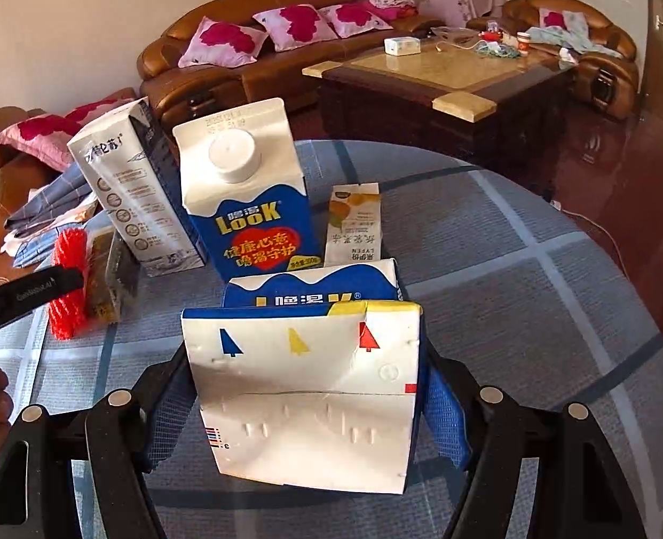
(1) Work out how far pixel (385, 388) is from the camera's viewpoint. Give it in m.
Solution: ~0.091 m
(2) camera to pixel (459, 355) distance pls
Give it in m.
Solution: ~0.171 m
(3) Estimate the distance between the camera and pixel (116, 327). Give it in m.
Solution: ~0.212 m
(4) Which one's nearer, pixel (486, 40) or pixel (132, 5)?
Solution: pixel (486, 40)
(5) Find the depth of pixel (514, 57). Give it in m.
Solution: ~1.131 m
